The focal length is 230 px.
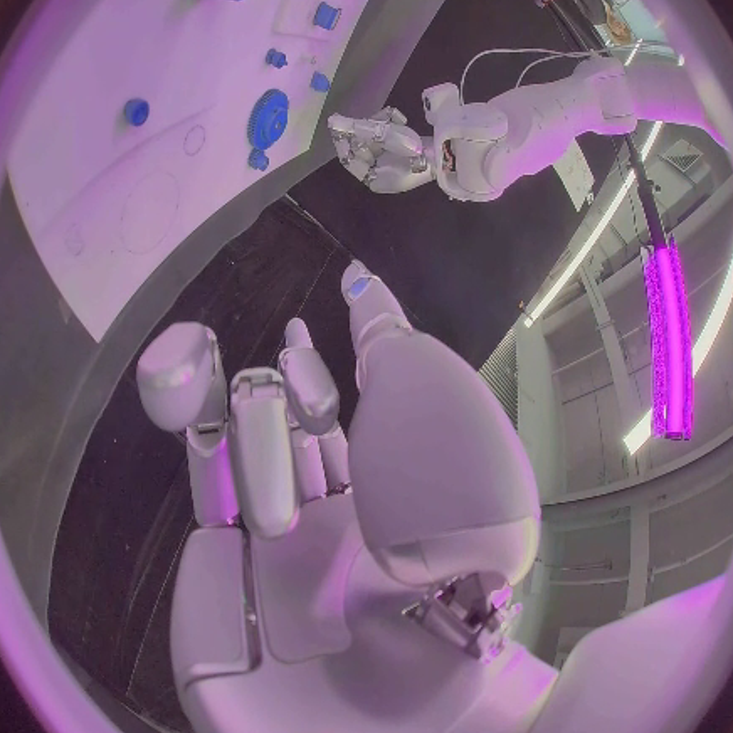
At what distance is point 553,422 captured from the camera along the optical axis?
6.115 ft

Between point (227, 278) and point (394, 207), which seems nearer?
point (227, 278)

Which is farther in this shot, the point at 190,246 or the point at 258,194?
the point at 258,194

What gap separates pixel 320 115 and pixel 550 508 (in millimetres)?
2218

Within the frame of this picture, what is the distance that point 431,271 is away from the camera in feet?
3.065

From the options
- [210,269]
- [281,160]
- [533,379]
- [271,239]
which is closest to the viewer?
[281,160]

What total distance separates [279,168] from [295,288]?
0.515 meters

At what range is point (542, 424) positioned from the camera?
5.547 ft

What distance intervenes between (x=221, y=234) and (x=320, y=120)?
0.232 m

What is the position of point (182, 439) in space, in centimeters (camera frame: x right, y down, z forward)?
(-52.0, 17.0, 50.3)

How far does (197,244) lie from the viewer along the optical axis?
0.213m

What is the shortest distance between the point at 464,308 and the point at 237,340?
3.174ft

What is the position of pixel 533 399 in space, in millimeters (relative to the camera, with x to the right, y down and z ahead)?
(1505, 247, 1708)

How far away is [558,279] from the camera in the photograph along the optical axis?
1.715m

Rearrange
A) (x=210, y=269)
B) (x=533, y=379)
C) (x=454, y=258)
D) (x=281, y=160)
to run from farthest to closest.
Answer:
(x=533, y=379), (x=454, y=258), (x=210, y=269), (x=281, y=160)

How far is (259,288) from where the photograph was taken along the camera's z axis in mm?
719

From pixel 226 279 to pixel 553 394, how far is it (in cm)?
297.5

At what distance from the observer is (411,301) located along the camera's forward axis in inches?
39.35

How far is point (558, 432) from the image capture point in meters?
1.882

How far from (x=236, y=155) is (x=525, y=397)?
2104mm

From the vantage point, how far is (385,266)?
930mm

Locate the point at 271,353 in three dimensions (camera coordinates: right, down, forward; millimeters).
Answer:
(-325, -34, 736)
